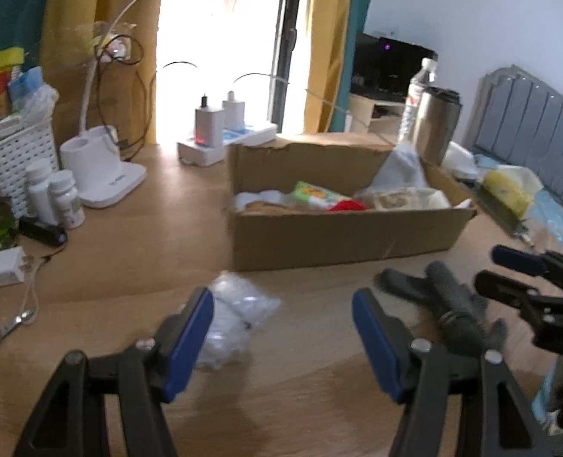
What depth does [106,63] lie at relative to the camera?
25.0 cm

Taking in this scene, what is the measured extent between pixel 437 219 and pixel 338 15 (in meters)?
1.060

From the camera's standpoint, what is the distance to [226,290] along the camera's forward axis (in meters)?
0.166

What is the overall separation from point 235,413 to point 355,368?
0.288ft

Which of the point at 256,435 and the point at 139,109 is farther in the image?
the point at 139,109

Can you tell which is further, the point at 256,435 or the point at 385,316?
the point at 256,435

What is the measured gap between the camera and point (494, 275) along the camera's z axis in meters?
0.139

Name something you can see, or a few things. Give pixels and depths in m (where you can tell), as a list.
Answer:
- brown plush (258, 205)
- grey dotted glove (450, 297): 0.185 m
- cardboard box (343, 237): 0.214 m

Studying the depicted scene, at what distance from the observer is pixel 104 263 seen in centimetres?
20.5

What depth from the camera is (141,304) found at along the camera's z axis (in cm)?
18.1

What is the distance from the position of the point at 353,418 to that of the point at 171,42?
5.671 ft

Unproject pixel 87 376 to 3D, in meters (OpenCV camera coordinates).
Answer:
(-0.061, 0.047, 0.056)

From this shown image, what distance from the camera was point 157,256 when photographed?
22.4cm

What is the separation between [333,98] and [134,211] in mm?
1048

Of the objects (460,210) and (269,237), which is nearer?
(269,237)

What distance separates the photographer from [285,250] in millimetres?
212

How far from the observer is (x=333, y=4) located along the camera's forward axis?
73.2 cm

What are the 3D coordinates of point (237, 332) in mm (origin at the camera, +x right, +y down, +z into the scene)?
(-26, 61, 146)
